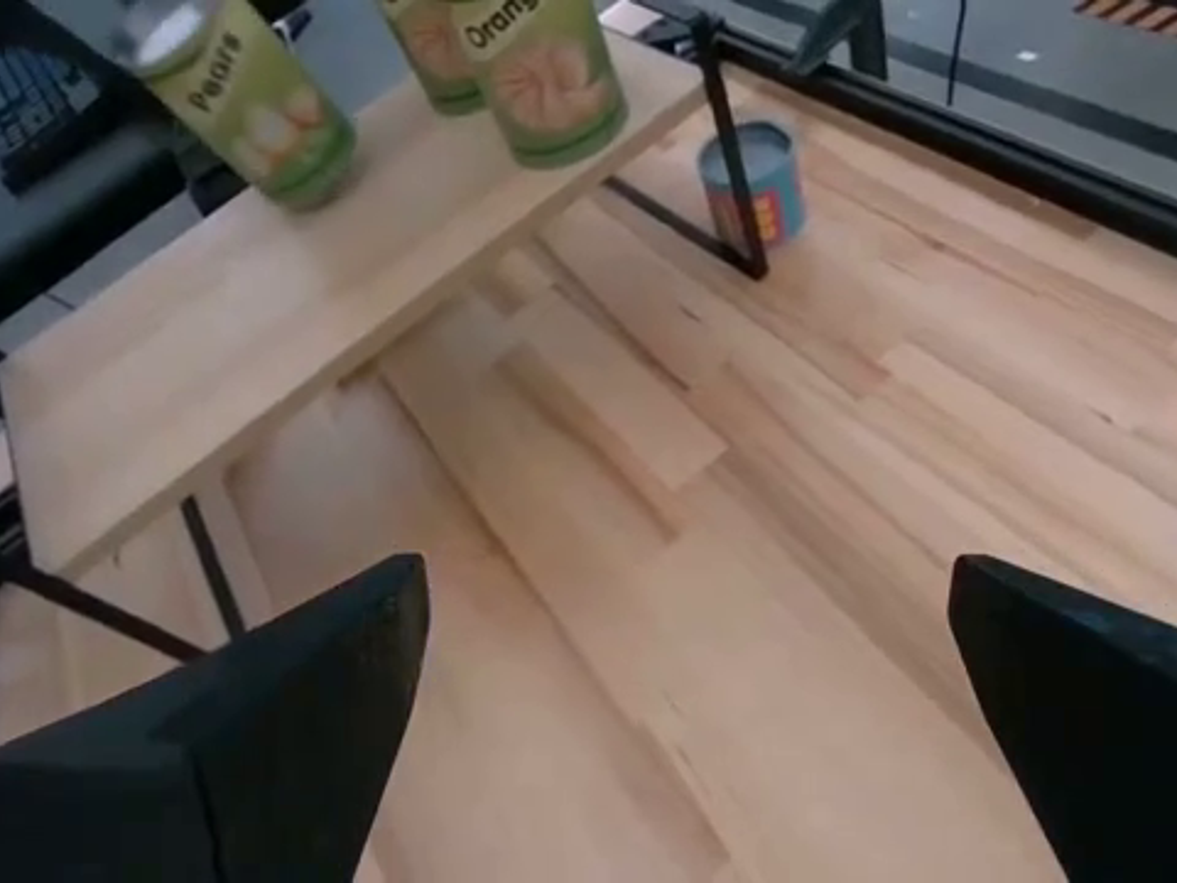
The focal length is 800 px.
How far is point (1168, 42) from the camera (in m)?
1.779
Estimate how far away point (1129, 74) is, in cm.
175.8
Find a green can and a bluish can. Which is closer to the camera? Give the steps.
Green can: pixel (530, 40), depth ≈ 34.6 cm
Bluish can: pixel (766, 138), depth ≈ 51.1 cm
Compare the depths: 34.6 < 51.1
Closer to the camera: green can
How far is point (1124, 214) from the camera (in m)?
0.454
